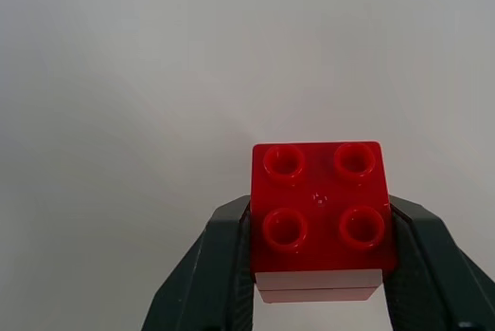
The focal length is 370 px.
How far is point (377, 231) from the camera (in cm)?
7.9
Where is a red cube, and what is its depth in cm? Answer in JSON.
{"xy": [323, 246], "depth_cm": 7.9}
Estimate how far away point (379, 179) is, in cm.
8.5
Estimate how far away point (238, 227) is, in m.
0.074
